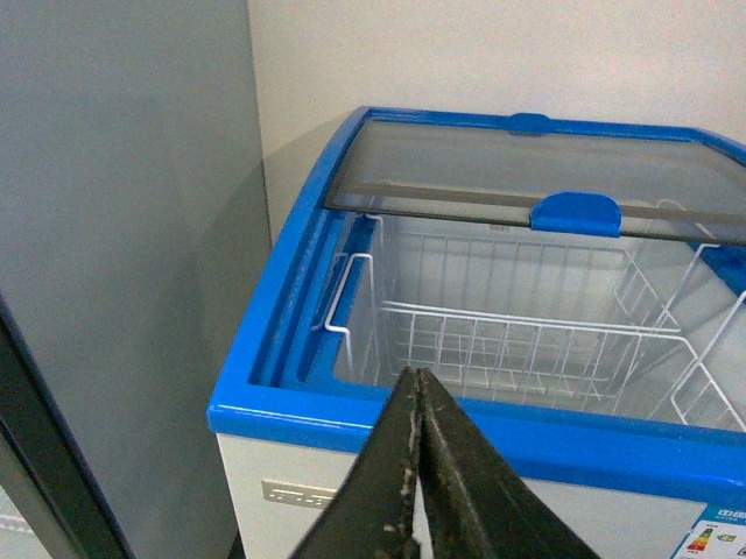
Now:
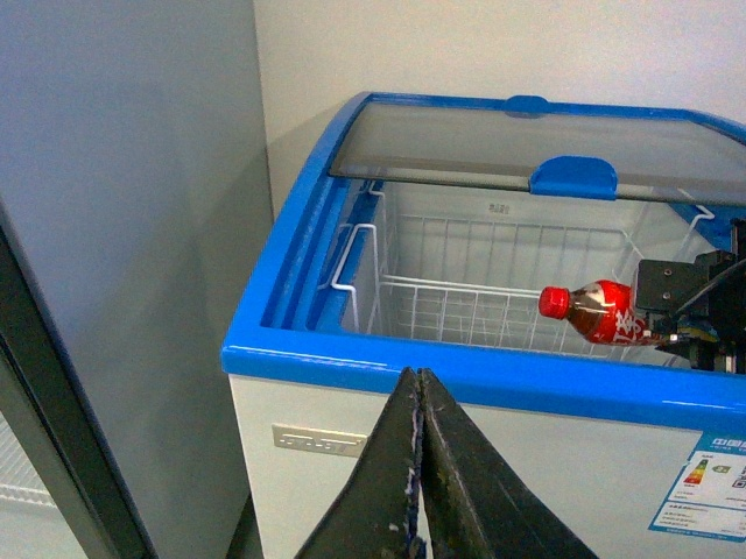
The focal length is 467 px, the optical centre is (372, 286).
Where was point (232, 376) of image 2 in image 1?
[220, 435]
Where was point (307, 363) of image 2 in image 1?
[295, 425]
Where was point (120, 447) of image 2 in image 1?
[110, 482]
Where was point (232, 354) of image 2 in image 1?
[219, 414]
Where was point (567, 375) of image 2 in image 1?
[566, 443]
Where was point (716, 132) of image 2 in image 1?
[723, 154]
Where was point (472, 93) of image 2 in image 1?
[473, 108]
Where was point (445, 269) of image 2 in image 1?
[445, 285]
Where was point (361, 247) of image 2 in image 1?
[357, 280]
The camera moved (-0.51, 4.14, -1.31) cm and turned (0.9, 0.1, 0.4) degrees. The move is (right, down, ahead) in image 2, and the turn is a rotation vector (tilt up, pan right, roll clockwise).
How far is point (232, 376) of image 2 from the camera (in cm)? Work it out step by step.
In image 1: (220, 435)
Lens distortion: small
Corrected for the turn = (220, 435) rotated by (-0.9, -0.1, -0.4) degrees = (219, 444)
Shift in y = 444 - 376 = 68 px
Pixels from centre = 444 - 286 = 158 px
Depth = (focal length * move down - pixels from centre * move ahead) / shift = (467 * 4.14 - 158 * (-1.31)) / 68 = (1933.38 - (-206.98)) / 68 = 2140.36 / 68 = 31.5 cm
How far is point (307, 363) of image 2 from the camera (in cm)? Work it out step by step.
In image 1: (295, 425)
Lens distortion: small
Corrected for the turn = (295, 425) rotated by (-0.9, -0.1, -0.4) degrees = (295, 434)
Shift in y = 434 - 363 = 71 px
Pixels from centre = 434 - 286 = 148 px
Depth = (focal length * move down - pixels from centre * move ahead) / shift = (467 * 4.14 - 148 * (-1.31)) / 71 = (1933.38 - (-193.88)) / 71 = 2127.26 / 71 = 30.0 cm
